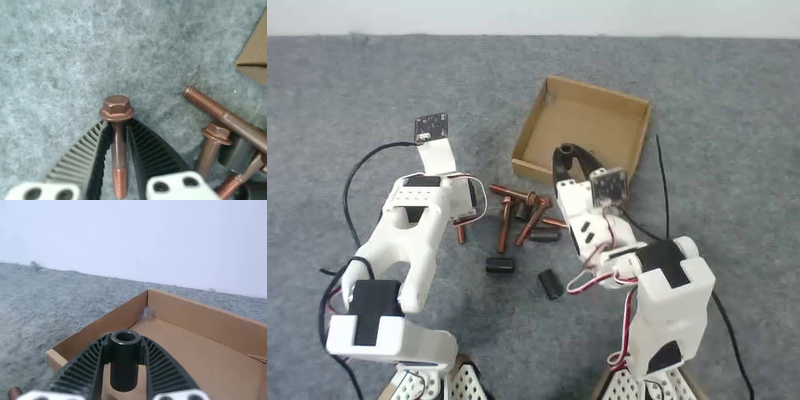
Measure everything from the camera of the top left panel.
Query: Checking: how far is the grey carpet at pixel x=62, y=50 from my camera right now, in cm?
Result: It's roughly 11.8 cm from the lens.
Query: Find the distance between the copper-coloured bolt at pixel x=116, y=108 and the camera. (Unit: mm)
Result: I'd say 108 mm.
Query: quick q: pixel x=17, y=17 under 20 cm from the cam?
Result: yep
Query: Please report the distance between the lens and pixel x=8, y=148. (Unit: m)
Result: 0.130 m.
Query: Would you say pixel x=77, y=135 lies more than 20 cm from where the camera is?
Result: nope
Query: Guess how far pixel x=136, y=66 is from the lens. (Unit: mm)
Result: It's 123 mm away.
